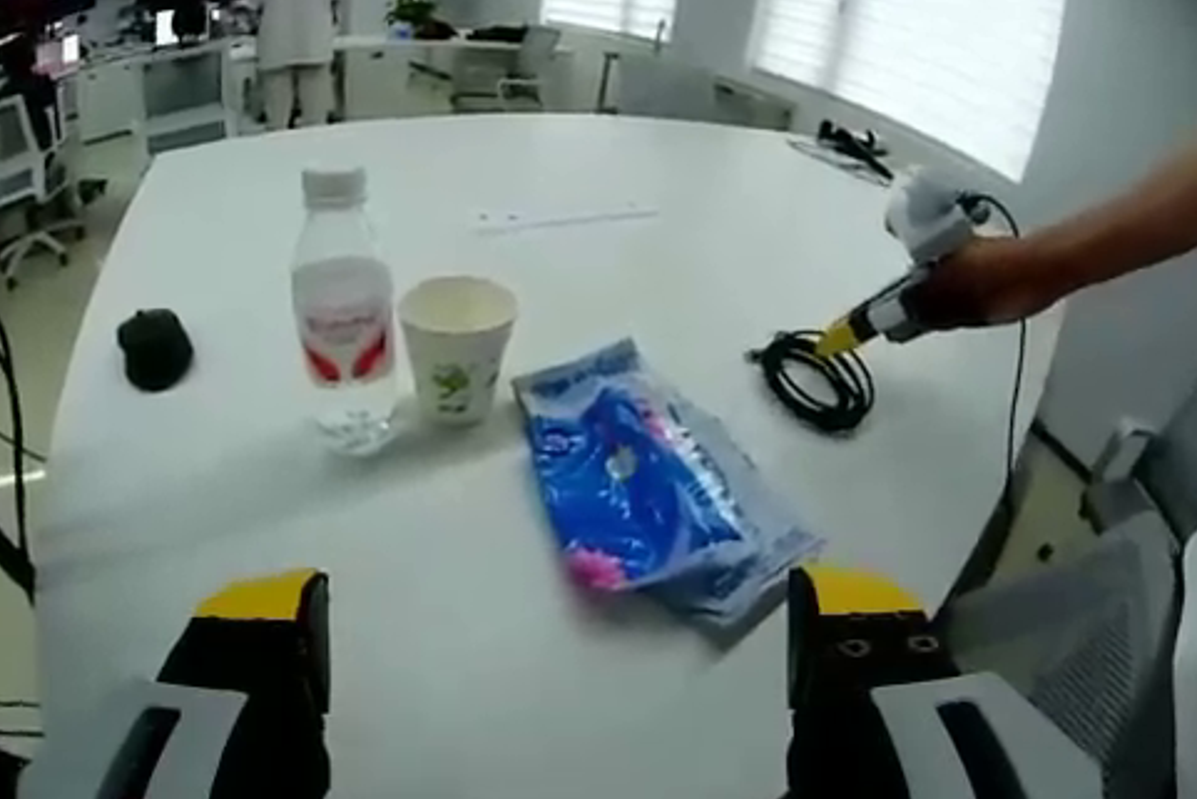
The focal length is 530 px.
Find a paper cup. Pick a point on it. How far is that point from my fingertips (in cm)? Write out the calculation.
Where the fingertips would meet: at (545, 548), depth: about 12.4 cm
Paper cup: at (454, 317), depth: about 32.5 cm
Forward = object depth - fingertip depth = 32.5 - 12.4 = 20.1 cm
Right of the fingertips: about -6.1 cm
Down from the fingertips: about -6.8 cm
Straight-line distance = sqrt(forward^2 + right^2 + down^2) = sqrt(20.1^2 + (-6.1)^2 + (-6.8)^2) = 22.1 cm
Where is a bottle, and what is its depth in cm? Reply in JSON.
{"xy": [337, 272], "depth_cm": 24.3}
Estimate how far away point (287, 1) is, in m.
1.96
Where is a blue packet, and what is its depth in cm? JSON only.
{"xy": [658, 509], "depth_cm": 27.7}
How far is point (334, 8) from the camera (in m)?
2.18
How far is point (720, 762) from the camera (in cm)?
18.4
